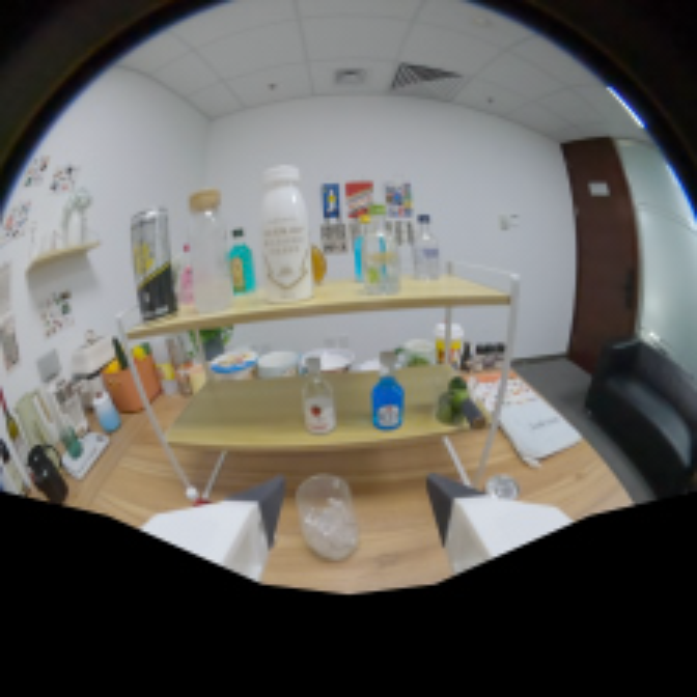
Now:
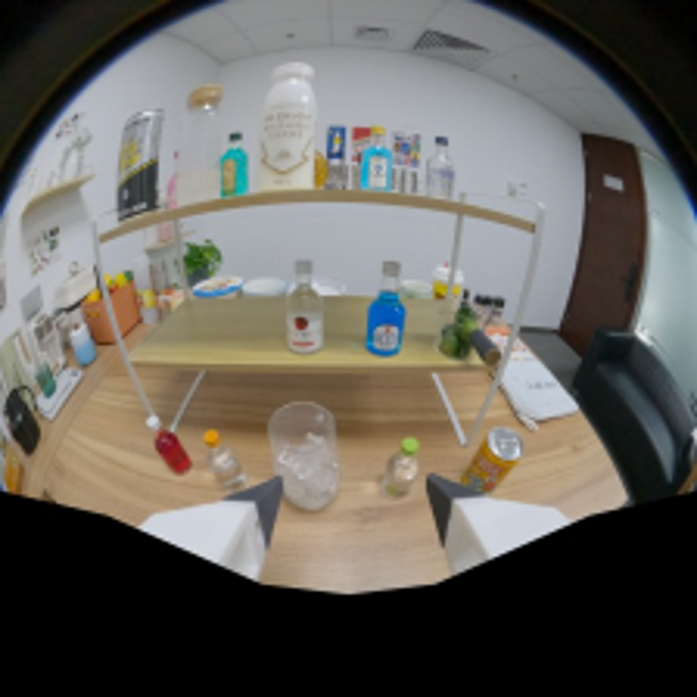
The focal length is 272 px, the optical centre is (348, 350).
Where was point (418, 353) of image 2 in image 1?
[418, 423]
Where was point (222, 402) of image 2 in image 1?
[249, 471]
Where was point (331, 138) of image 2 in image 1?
[325, 197]
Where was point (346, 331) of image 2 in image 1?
[355, 409]
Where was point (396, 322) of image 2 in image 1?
[396, 401]
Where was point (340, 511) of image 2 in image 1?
[362, 559]
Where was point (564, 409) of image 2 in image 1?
[567, 441]
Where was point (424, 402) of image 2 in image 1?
[433, 458]
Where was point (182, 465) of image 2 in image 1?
hidden
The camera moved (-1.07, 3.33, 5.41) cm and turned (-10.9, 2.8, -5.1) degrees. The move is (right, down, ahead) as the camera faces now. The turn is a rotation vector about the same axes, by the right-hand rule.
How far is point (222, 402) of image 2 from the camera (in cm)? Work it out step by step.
Same point in image 1: (249, 471)
Lens distortion: too large to triangulate
Depth by eye ≈ 44.2 cm
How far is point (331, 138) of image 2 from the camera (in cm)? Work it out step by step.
Same point in image 1: (325, 197)
Lens distortion: too large to triangulate
Depth by eye ≈ 149.0 cm
